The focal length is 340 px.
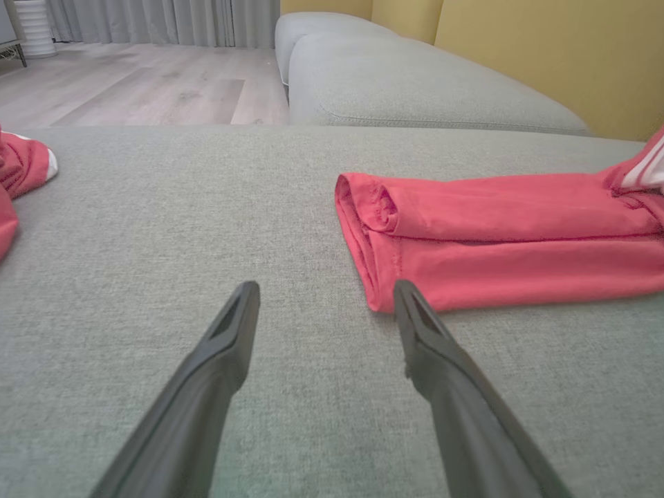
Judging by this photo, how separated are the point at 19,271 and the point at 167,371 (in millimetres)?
108

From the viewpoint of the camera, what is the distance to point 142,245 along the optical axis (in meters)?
0.187

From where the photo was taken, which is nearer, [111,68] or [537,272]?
[537,272]

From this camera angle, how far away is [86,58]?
2408 mm

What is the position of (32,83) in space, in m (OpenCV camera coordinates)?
(-1.687, -0.938, 1.837)

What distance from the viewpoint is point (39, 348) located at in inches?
5.32

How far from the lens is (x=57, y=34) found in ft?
9.608

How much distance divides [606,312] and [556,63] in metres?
0.883

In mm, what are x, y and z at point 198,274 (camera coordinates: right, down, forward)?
(-68, 13, 173)

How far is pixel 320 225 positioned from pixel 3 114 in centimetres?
196.8

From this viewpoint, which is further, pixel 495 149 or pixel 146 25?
pixel 146 25

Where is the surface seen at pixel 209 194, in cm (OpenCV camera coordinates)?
(-8.3, -3.7, 23.1)

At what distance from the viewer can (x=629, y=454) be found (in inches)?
4.91

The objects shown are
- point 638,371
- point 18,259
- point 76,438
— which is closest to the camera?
point 76,438

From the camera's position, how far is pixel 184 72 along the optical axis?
7.308ft

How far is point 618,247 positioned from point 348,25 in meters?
1.658

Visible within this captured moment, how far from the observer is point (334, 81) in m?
0.691

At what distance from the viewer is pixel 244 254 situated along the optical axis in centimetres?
18.6

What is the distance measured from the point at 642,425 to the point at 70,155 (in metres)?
0.410

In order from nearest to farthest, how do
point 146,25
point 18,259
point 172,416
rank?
1. point 172,416
2. point 18,259
3. point 146,25

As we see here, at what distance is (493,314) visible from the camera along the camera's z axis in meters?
0.166

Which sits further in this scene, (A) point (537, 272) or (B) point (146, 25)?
(B) point (146, 25)

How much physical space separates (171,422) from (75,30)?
4.154m
